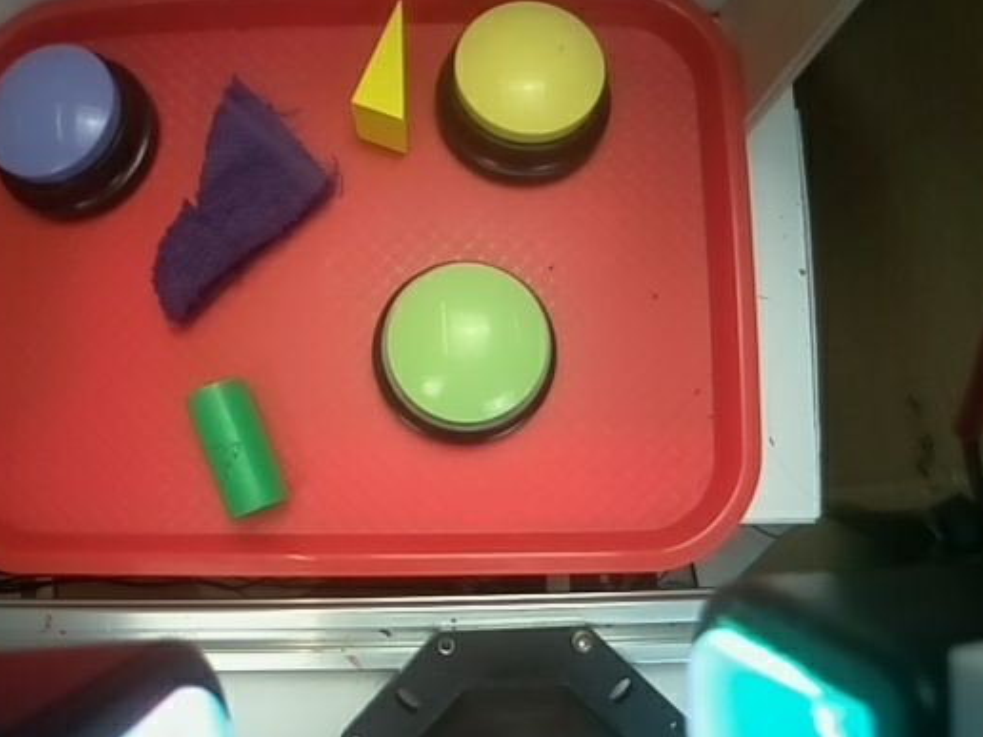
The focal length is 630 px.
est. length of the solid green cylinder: 2 in.
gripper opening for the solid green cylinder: 1 in.
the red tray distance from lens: 12 in.
